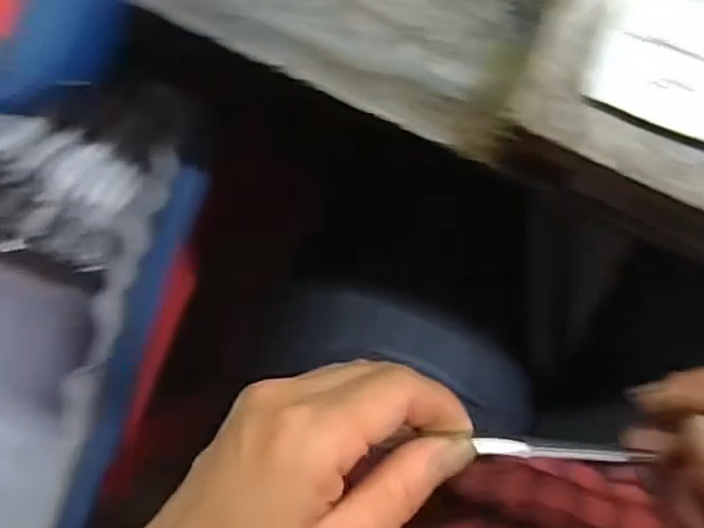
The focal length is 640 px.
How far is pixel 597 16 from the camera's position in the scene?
0.681 feet

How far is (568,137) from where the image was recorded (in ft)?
0.720

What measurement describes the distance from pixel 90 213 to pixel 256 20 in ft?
0.551

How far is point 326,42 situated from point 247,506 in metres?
0.166

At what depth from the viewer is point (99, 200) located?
35.9 cm

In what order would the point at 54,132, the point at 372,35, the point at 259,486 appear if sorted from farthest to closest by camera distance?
the point at 54,132, the point at 372,35, the point at 259,486

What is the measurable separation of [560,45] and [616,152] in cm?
4.2

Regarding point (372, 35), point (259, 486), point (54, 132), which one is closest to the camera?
point (259, 486)

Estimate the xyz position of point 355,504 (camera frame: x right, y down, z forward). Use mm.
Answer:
(2, 78, 213)

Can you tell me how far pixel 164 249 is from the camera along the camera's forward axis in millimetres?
365

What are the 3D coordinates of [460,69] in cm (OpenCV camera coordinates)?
(4.3, -7.6, 24.5)

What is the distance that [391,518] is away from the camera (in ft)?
0.706

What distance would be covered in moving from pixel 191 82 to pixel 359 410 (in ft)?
0.878

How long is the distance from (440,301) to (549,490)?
132mm

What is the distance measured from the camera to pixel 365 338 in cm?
40.7

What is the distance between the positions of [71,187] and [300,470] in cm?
23.1

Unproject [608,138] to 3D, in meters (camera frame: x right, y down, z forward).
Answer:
(0.091, -0.045, 0.217)

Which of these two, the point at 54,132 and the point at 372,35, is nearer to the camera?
the point at 372,35

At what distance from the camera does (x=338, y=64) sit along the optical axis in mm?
248

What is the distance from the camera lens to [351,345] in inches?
15.98

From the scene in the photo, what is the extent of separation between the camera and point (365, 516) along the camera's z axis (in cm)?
21.2

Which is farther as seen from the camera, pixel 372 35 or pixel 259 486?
pixel 372 35
